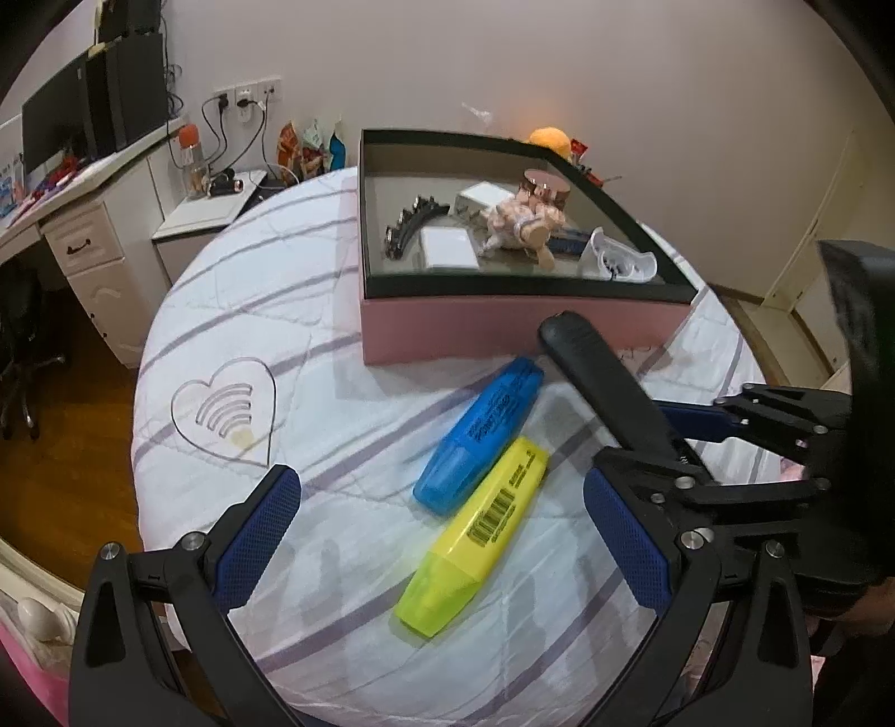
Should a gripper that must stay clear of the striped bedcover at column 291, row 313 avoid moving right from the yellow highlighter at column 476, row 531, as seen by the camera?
No
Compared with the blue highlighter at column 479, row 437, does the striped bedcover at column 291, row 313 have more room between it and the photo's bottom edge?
Yes
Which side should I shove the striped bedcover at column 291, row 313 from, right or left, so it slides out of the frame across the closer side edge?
Right
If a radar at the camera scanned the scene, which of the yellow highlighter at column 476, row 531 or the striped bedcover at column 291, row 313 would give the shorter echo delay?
The yellow highlighter
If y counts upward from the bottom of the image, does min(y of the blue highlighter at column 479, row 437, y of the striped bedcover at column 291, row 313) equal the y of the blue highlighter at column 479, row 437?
Yes
